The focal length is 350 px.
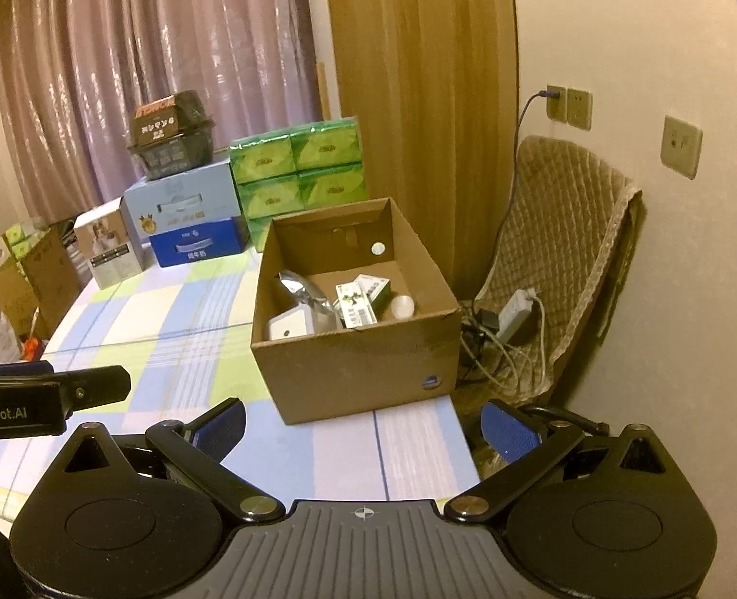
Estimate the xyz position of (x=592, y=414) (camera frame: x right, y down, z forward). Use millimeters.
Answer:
(585, 291, 772)

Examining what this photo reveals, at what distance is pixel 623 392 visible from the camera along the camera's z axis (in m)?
0.649

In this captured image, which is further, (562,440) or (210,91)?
(210,91)

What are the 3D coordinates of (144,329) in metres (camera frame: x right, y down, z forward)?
(-0.418, 0.053, 0.579)

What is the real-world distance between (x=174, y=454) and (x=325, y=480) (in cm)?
31.1

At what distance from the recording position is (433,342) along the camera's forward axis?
0.356 m

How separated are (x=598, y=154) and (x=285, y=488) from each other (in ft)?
2.671

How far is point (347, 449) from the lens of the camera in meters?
0.366

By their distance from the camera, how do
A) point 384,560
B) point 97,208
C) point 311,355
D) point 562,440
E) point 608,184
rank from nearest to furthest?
1. point 384,560
2. point 562,440
3. point 311,355
4. point 608,184
5. point 97,208

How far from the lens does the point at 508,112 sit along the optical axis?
33.62 inches

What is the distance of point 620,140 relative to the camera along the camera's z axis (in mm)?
529

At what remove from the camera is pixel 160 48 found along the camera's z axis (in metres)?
1.133

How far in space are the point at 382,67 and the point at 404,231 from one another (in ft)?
1.679

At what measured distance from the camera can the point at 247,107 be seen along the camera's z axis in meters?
1.406

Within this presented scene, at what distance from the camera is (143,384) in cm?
46.7

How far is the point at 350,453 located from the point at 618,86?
77.7 cm

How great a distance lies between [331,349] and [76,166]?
184.4cm

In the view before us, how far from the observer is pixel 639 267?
1.844 ft

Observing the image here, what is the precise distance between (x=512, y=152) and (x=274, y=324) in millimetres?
879

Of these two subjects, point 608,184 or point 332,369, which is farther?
point 608,184

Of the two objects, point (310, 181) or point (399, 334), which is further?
point (310, 181)

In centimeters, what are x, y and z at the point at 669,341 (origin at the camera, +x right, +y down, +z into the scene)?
(57.1, 7.2, 50.1)

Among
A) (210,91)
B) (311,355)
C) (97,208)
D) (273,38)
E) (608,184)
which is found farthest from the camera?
(210,91)
